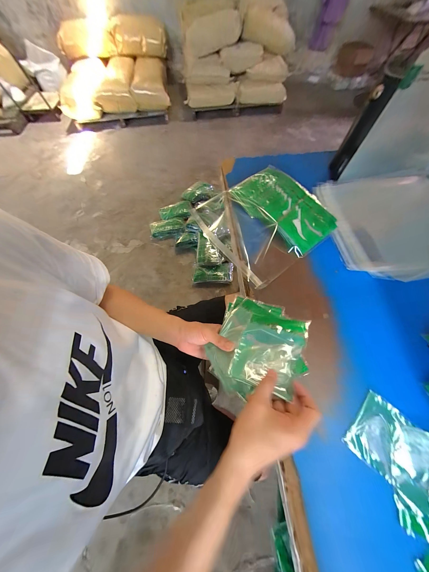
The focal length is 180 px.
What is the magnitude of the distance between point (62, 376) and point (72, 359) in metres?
0.023

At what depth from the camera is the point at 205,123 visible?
6.418ft

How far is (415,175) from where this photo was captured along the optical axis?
54.0cm

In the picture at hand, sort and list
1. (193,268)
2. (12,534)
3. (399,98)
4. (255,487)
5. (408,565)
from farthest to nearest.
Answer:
(193,268) → (255,487) → (399,98) → (408,565) → (12,534)

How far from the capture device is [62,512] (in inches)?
7.39

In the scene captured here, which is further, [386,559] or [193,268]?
[193,268]

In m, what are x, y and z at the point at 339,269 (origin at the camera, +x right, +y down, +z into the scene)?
(0.305, -0.040, 0.440)

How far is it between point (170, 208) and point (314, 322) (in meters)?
1.470

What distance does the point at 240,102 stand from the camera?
1660mm

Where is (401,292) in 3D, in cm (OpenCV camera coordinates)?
(42.4, 1.5, 40.9)

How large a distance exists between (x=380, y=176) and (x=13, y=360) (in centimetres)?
86.7

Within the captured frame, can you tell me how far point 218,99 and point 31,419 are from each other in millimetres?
2557

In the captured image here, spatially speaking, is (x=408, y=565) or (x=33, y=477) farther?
(x=408, y=565)

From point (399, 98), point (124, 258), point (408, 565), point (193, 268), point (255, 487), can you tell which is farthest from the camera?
point (124, 258)

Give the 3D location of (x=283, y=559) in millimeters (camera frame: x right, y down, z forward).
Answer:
(191, 761, 502)

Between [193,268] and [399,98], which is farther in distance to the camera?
[193,268]

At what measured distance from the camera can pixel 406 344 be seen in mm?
371

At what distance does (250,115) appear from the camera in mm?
1777

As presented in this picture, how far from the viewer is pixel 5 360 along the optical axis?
0.166 metres

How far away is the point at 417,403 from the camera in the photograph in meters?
0.327

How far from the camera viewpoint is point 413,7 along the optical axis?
135.5cm

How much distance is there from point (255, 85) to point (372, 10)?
1.039 metres

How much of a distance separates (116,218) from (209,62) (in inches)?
62.29
